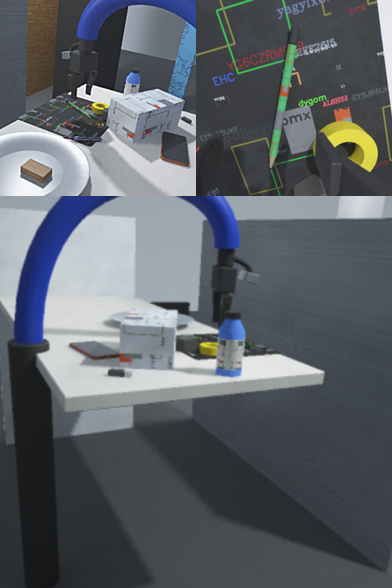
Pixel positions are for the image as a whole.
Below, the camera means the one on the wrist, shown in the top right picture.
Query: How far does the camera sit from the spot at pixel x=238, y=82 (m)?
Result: 0.161 meters
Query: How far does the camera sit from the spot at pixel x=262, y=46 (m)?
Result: 0.155 meters
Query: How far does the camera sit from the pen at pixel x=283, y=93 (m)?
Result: 0.159 meters
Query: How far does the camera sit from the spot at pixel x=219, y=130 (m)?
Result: 0.172 meters
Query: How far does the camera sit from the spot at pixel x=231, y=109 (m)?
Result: 0.167 meters
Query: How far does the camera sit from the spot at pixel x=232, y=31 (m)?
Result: 0.150 meters
